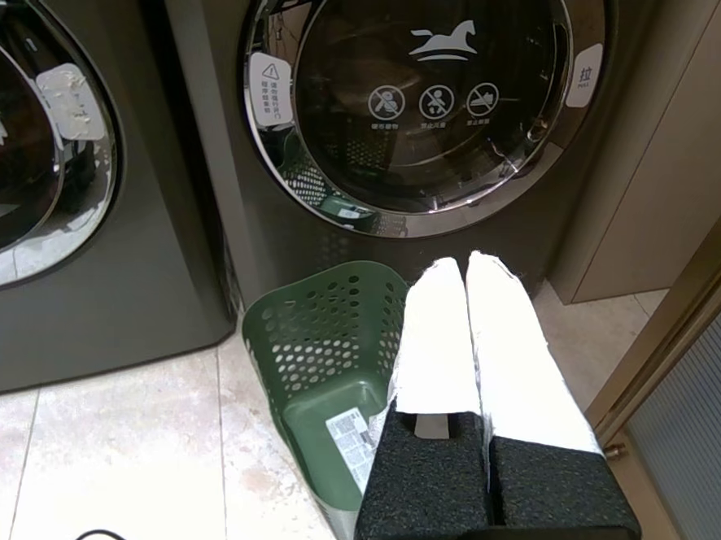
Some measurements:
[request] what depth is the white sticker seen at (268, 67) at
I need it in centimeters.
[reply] Approximately 65.6cm.
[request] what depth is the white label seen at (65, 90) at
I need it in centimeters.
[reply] Approximately 63.7cm.
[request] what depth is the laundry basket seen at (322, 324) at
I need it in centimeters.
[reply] Approximately 93.6cm.
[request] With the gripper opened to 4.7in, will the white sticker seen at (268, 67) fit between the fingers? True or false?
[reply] True.
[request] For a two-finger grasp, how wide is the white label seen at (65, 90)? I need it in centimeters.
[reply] Approximately 6.2cm.
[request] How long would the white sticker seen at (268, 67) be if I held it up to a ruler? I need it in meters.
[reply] Approximately 0.091m.
